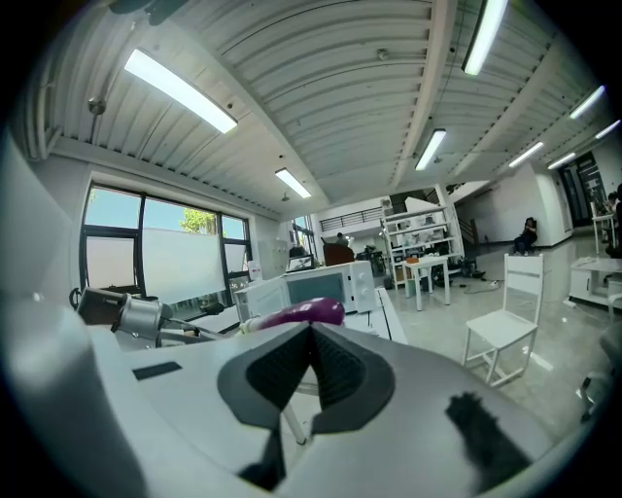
What is the distance between the spot at pixel (423, 158) and the spot at pixel (197, 193), measured point to point? In metres, please. A rough figure will do. Answer: 4.1 meters
What's the length of the vector from the spot at pixel (293, 205) to the spot at pixel (407, 142)? In metres, please. A rough figure will do. Answer: 3.3 meters
What's farther from the viewpoint: the spot at pixel (436, 269) or the spot at pixel (222, 148)? Answer: the spot at pixel (436, 269)
How far into the scene is the spot at pixel (197, 193), counting from the camera? In metres, please. A rough figure will do. Answer: 2.2 meters
The spot at pixel (321, 227) — depth? In metres, please. A rough figure will do. Answer: 4.6 meters
Measured from the camera, is the spot at pixel (293, 205) farther than the spot at pixel (423, 158)? Answer: yep
